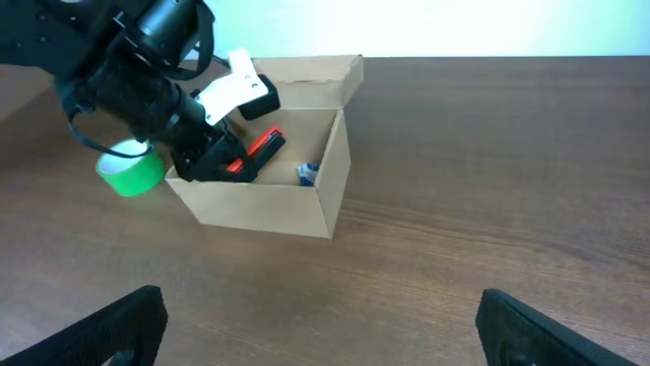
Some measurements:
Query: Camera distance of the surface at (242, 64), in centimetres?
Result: 33.7 cm.
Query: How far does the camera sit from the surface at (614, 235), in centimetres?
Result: 35.1 cm.
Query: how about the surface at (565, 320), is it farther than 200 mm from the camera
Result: Yep.
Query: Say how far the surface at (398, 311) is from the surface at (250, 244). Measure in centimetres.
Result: 20.1 cm.
